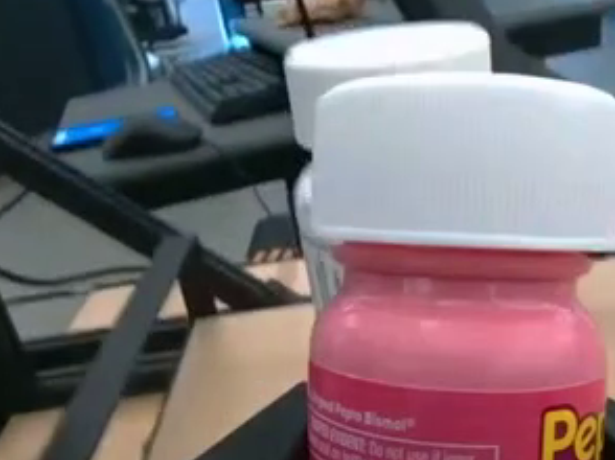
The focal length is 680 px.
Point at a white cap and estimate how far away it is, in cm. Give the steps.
Pixel: (467, 159)
Edges: (464, 244), (472, 73)
Size in pixels = sqrt((472 - 464)^2 + (244 - 73)^2) = 171 px
Real size ≈ 1.8 cm
Depth = focal length * real size / size in pixels = 680 * 1.8 / 171 = 7.2 cm
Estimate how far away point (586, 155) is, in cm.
7.3
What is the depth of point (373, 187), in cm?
7.3
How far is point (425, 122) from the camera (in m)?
0.071
